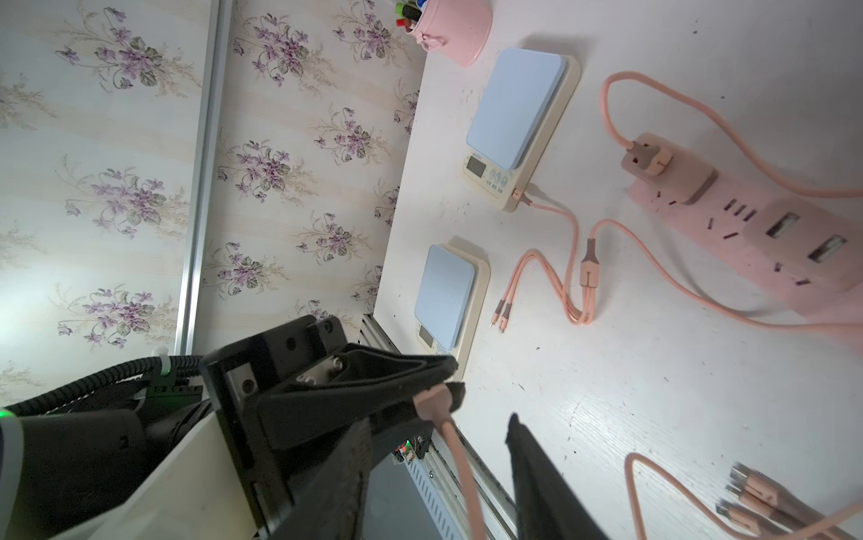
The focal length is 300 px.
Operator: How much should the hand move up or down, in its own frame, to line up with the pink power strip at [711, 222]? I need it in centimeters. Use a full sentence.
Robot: In the gripper's frame, the vertical correction needed to align with the pink power strip at [711, 222] is 2.1 cm up.
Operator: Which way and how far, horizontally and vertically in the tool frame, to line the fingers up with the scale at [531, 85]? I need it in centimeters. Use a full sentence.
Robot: In the end effector's frame, pointing the fingers straight at the scale at [531, 85] calls for a shift of 11.1 cm right and 10.8 cm up.
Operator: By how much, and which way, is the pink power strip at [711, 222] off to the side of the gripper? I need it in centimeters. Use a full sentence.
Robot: Measured left/right from the fingertips, the pink power strip at [711, 222] sits 18.9 cm right.
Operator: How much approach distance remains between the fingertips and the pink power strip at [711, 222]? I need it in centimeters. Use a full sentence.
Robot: The forward offset of the pink power strip at [711, 222] from the gripper's fingertips along the approach axis is 13.9 cm.
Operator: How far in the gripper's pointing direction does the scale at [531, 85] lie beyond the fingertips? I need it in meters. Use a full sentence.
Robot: Depth-wise, along the approach, the scale at [531, 85] lies in front of the fingers by 0.348 m.
